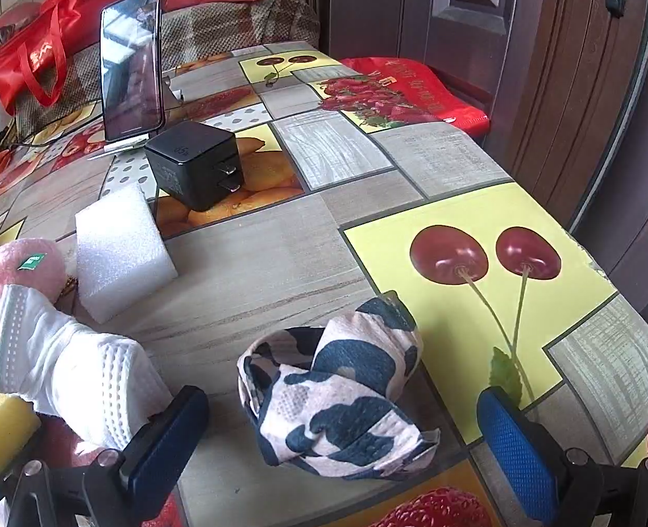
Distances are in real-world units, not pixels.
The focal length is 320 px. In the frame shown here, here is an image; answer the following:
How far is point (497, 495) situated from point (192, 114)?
38.5cm

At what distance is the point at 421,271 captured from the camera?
144 mm

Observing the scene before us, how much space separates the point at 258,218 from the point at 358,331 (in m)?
0.11

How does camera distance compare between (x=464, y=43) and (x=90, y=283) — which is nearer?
(x=90, y=283)

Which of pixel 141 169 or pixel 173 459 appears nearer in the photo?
pixel 173 459

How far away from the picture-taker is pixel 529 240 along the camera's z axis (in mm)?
150

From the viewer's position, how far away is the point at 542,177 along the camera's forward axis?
0.909 feet

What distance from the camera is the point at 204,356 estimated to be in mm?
121

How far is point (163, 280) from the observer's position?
144mm

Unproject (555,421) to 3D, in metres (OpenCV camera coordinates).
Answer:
(0.090, 0.059, 0.089)

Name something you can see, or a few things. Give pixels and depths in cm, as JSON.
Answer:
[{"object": "black-and-white cloth", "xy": [341, 402], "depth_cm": 6.8}, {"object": "white foam block", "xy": [121, 251], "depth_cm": 13.7}, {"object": "tabletop", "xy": [263, 267], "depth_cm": 15.2}]

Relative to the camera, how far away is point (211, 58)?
44.9cm

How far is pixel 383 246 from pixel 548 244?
0.314 ft

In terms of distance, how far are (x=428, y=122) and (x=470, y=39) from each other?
393 mm

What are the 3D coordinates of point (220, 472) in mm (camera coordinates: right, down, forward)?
(-37, 71, 90)

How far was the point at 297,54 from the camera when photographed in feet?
1.37

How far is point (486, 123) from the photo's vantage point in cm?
46.1

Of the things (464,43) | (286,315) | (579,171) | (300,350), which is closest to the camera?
(300,350)
